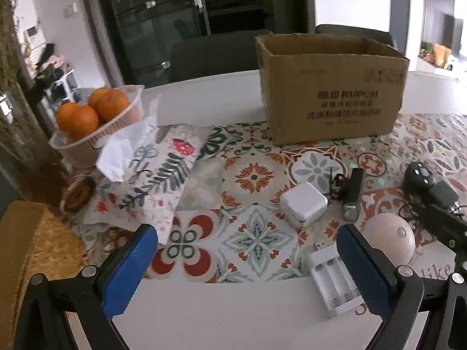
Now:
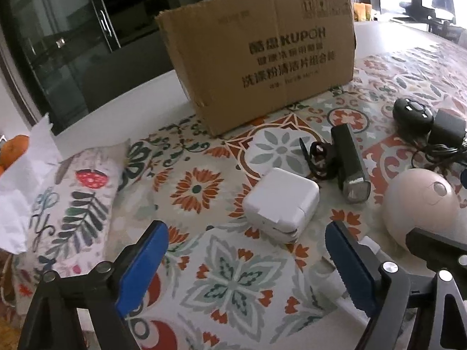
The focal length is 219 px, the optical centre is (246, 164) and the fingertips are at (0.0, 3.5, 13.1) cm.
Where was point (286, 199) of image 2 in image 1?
[305, 202]
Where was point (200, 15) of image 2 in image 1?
[290, 64]
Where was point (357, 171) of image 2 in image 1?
[354, 201]
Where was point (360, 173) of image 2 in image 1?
[355, 203]
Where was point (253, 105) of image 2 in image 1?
[309, 132]
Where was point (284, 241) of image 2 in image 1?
[296, 226]
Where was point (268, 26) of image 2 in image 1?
[335, 82]
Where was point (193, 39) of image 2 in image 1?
[283, 80]
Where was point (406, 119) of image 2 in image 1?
[410, 179]
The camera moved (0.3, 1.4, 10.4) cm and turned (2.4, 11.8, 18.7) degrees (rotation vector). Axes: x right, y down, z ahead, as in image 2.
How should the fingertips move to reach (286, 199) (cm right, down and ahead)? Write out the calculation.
Same point in image 1: (305, 202)
Lens distortion: too large to triangulate
Estimated depth ≈ 14.5 cm
Right of the camera = (x - centre x) × depth / focal length = (286 - 246) × 14.5 / 219 = 2.6 cm
Down from the camera = (y - centre y) × depth / focal length = (199 - 164) × 14.5 / 219 = 2.3 cm
From the fingertips = (right, down, depth) - fingertips = (2.6, 2.3, 14.5) - (0.0, 3.5, 13.1) = (2.6, -1.2, 1.4) cm
Between the fingers? no
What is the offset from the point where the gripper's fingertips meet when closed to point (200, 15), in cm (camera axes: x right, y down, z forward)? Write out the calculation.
Same point in image 1: (290, 64)
Lens distortion: too large to triangulate
Estimated depth ≈ 15.9 cm
Right of the camera ≈ -4.2 cm
Down from the camera ≈ -13.3 cm
From the fingertips = (right, down, depth) - fingertips = (-4.2, -13.3, 15.9) - (0.0, 3.5, 13.1) = (-4.2, -16.8, 2.8) cm
Between the fingers? no
